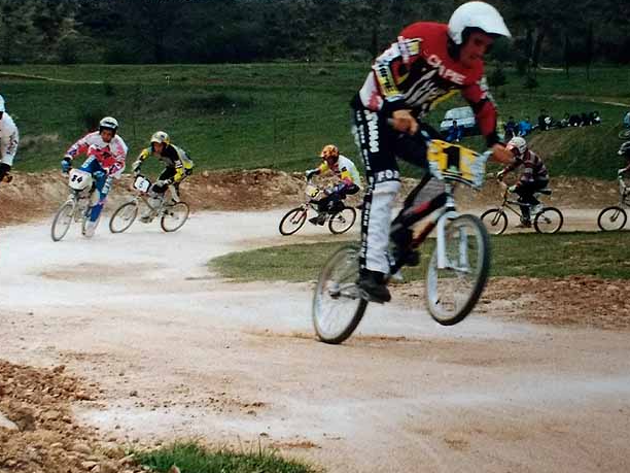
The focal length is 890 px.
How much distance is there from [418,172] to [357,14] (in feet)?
65.1

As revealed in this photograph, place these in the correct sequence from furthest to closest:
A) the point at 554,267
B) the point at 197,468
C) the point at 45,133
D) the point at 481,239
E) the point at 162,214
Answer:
1. the point at 45,133
2. the point at 162,214
3. the point at 554,267
4. the point at 481,239
5. the point at 197,468

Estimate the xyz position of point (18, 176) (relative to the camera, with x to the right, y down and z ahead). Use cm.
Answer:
(-1034, -214, 3292)

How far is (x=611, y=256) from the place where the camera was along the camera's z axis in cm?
1821

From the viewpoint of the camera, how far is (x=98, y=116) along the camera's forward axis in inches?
1704

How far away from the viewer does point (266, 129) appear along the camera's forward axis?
47.4m

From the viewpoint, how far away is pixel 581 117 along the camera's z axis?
4194 centimetres

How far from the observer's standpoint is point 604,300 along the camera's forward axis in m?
13.3

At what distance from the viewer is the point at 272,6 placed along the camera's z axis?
57.2m

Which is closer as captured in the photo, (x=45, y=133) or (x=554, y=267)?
(x=554, y=267)

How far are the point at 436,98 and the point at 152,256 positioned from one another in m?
15.0

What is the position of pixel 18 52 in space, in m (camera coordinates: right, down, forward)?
(-15.57, -9.81, 49.26)

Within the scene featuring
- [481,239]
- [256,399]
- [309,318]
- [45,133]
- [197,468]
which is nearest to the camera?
[197,468]

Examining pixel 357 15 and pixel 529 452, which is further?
pixel 357 15

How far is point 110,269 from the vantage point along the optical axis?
19.5 meters

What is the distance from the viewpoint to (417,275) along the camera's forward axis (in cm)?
1713

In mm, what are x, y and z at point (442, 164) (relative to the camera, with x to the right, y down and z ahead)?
(1197, -679, 8294)

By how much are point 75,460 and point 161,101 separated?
45.2m

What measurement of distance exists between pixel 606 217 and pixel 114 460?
24.2m

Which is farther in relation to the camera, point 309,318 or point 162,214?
point 162,214

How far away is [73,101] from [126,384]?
39.3 metres

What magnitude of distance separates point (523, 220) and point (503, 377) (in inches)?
720

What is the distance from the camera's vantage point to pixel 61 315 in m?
10.9
